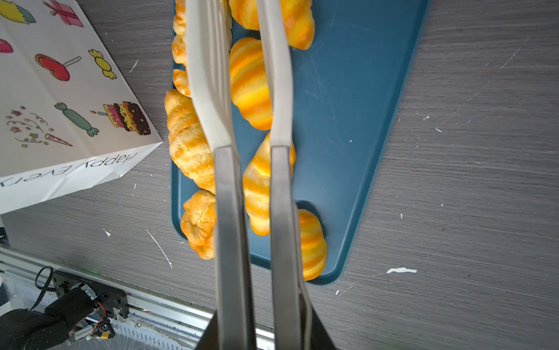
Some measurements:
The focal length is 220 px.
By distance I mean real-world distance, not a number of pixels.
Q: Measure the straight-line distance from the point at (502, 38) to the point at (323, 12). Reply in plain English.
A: Somewhere around 0.17 m.
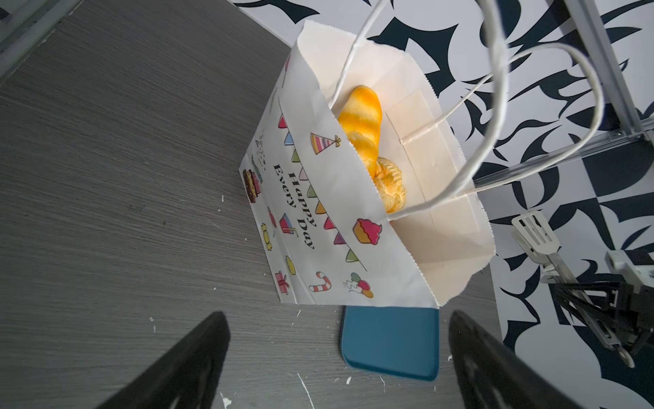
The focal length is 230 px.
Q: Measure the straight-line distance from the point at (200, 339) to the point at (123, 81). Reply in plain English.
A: Somewhere around 0.39 m.
